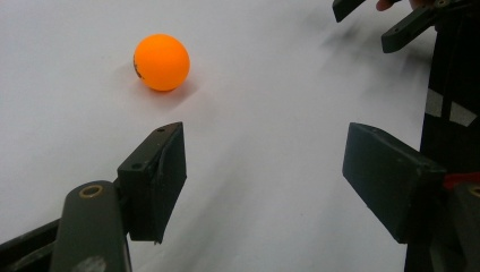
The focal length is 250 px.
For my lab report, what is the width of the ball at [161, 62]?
Roughly 3.8 centimetres.
